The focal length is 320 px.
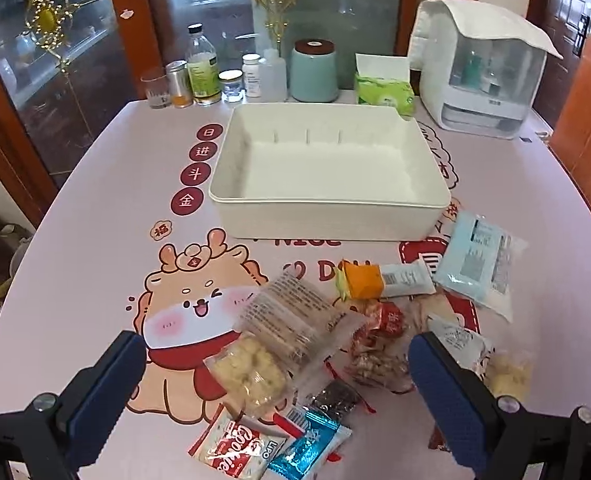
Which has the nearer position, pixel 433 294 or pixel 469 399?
pixel 469 399

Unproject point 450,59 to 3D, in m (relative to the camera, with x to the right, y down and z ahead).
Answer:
(0.311, -0.352, 0.510)

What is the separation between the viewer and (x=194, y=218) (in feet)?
1.58

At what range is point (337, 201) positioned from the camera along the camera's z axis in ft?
1.25

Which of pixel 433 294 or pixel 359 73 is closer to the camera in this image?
pixel 433 294

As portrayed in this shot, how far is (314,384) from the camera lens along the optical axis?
330 millimetres

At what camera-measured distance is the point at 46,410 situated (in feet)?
0.18

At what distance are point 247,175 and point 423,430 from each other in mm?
462

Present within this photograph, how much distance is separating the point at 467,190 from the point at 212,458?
0.57 meters

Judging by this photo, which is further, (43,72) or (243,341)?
(43,72)

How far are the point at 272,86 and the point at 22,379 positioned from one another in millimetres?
741

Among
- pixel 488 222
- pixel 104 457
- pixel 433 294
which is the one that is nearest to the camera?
pixel 104 457

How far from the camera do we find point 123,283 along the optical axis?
40.8 cm

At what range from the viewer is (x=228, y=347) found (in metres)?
0.33

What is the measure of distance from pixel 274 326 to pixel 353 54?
2.295 feet

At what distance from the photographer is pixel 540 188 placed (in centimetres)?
54.1

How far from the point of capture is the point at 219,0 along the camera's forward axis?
1.922 ft

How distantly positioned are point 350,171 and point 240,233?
22.5 centimetres

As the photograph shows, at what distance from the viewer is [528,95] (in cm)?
53.5

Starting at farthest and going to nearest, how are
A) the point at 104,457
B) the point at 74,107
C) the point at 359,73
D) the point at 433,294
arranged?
1. the point at 74,107
2. the point at 359,73
3. the point at 433,294
4. the point at 104,457

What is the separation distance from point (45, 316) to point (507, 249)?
0.69m

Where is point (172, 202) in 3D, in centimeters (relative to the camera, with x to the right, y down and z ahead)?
(-20.2, -6.2, 50.4)

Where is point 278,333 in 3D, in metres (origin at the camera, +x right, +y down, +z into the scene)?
(-0.017, 0.097, 0.328)
